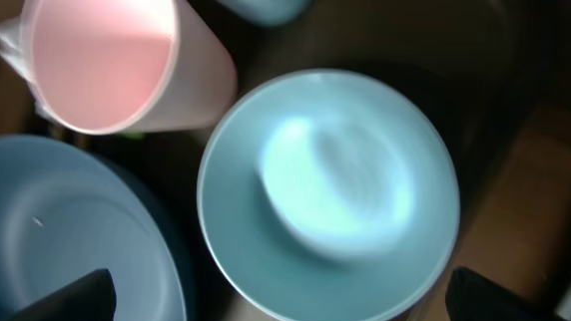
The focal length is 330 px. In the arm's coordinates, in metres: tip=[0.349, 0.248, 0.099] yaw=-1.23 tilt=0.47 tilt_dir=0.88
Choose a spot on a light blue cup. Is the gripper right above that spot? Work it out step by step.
Light blue cup: at (326, 293)
Going straight down, the gripper lands at: (326, 231)
Error right in the image ≈ 0.003 m
Error up in the image ≈ -0.029 m
Image right, in the arm's axes = (cos(yaw), sin(yaw)) = (cos(-1.23), sin(-1.23)) = (0.334, -0.942)
Image up, in the arm's axes = (-sin(yaw), cos(yaw)) = (0.942, 0.334)
Move = error right × image right + error up × image up = 0.003 × (0.334, -0.942) + (-0.029) × (0.942, 0.334) = (-0.026, -0.013) m
Goal = tip + move = (0.349, 0.248) + (-0.026, -0.013) = (0.323, 0.235) m
Length of the move = √((-0.026)² + (-0.013)²) = 0.029 m
Lined up (within 0.02 m)? 0.029 ≥ 0.02, so no
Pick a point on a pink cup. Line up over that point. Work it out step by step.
Pink cup: at (100, 65)
Going straight down, the gripper lands at: (326, 231)
Error right in the image ≈ -0.097 m
Error up in the image ≈ 0.085 m
Image right, in the arm's axes = (cos(yaw), sin(yaw)) = (cos(-1.23), sin(-1.23)) = (0.334, -0.942)
Image up, in the arm's axes = (-sin(yaw), cos(yaw)) = (0.942, 0.334)
Move = error right × image right + error up × image up = -0.097 × (0.334, -0.942) + 0.085 × (0.942, 0.334) = (0.048, 0.120) m
Goal = tip + move = (0.349, 0.248) + (0.048, 0.120) = (0.397, 0.368) m
Length of the move = √(0.048² + 0.120²) = 0.129 m
Lined up before the move (within 0.02 m)? 0.129 ≥ 0.02, so no
